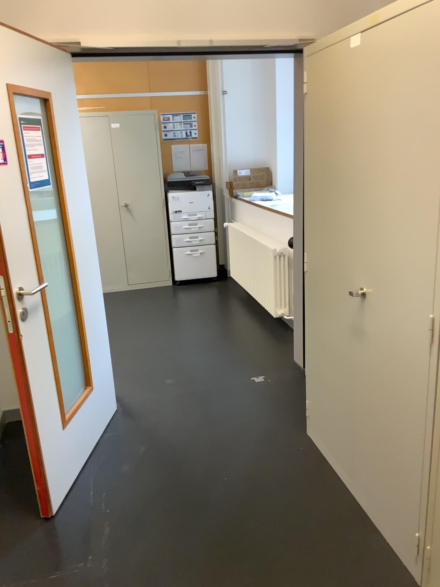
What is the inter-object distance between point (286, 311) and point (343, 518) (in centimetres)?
176

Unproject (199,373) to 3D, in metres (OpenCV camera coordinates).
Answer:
(-0.14, 0.61, 3.41)

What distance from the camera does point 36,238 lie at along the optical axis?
2.01 m

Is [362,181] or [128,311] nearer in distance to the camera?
[362,181]

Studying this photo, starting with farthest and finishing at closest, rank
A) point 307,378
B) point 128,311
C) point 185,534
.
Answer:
point 128,311, point 307,378, point 185,534

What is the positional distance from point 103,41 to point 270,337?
2.46 m

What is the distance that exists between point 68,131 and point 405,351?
71.5 inches

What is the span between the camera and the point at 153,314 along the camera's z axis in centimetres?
467

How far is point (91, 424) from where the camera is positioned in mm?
2572

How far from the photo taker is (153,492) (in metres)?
2.23

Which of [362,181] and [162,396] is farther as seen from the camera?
[162,396]

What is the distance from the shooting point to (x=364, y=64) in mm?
1627

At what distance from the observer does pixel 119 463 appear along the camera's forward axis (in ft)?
8.05

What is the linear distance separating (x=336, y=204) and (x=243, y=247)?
2747mm

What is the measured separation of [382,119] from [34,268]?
1.40 meters

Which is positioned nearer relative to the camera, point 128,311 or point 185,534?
point 185,534

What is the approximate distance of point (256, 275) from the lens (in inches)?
174

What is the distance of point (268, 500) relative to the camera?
2.14m

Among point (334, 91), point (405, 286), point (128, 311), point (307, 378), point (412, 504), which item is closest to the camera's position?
point (405, 286)

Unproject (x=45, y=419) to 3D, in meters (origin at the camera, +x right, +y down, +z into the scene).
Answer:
(-0.74, 0.57, 2.08)

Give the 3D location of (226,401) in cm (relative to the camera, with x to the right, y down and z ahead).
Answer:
(5, 71, 301)

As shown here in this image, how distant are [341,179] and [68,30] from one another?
5.19 feet

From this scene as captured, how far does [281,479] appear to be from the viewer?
2270 mm
